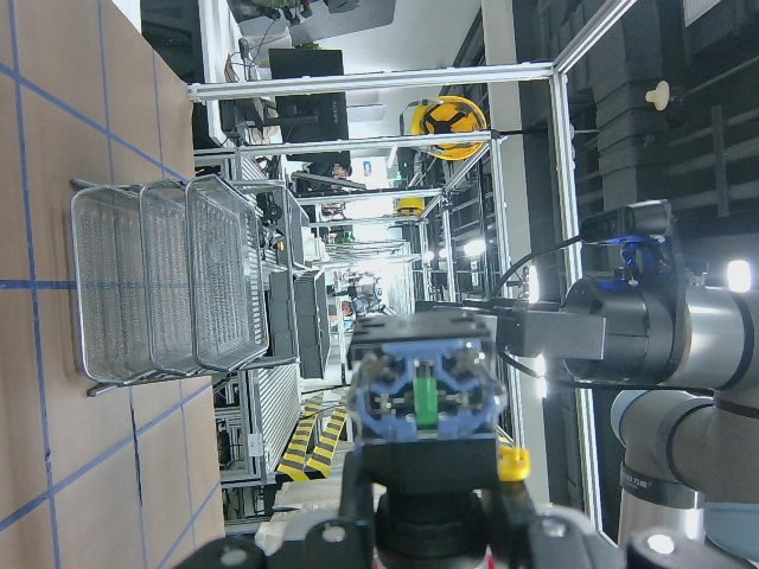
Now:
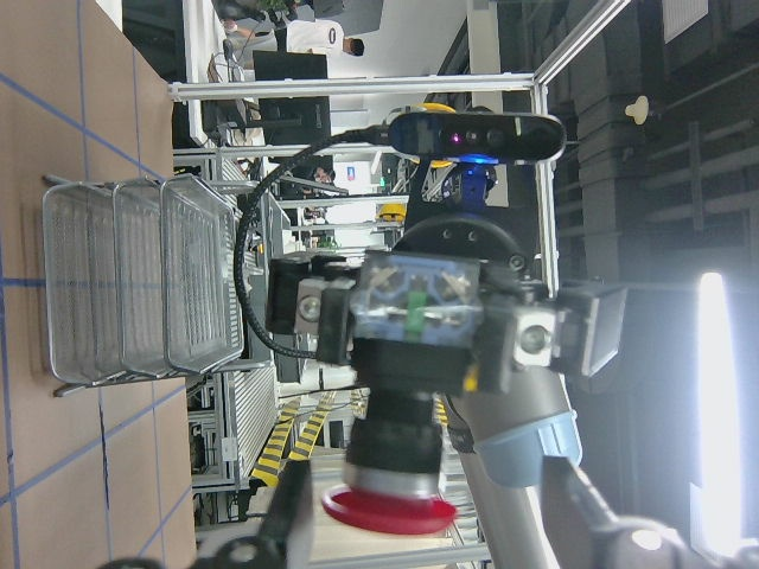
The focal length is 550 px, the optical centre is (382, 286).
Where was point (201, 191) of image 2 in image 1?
[223, 191]
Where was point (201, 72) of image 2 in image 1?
[218, 72]
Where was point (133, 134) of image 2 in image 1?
[155, 136]
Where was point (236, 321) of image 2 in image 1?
[259, 319]
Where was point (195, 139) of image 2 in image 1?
[214, 139]
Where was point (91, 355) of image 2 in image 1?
[122, 354]
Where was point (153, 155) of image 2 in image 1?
[175, 156]
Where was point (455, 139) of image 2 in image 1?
moved
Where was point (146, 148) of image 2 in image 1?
[168, 150]
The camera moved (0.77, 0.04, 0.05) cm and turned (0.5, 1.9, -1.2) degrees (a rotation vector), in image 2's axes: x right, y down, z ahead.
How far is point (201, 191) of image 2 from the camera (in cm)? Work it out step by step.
Same point in image 1: (223, 191)
Lens distortion: small
Without the rotation = (223, 191) rotated by (-0.5, -1.9, 1.2) degrees = (205, 191)
Shift in x = 205 - 201 = 4 px, too small to triangulate
Depth by eye: about 85.7 cm
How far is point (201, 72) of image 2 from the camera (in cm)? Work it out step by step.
Same point in image 1: (218, 72)
Lens distortion: small
Without the rotation = (218, 72) rotated by (-0.5, -1.9, 1.2) degrees = (203, 72)
Shift in x = 203 - 201 = 2 px, too small to triangulate
Depth by eye: about 201.5 cm
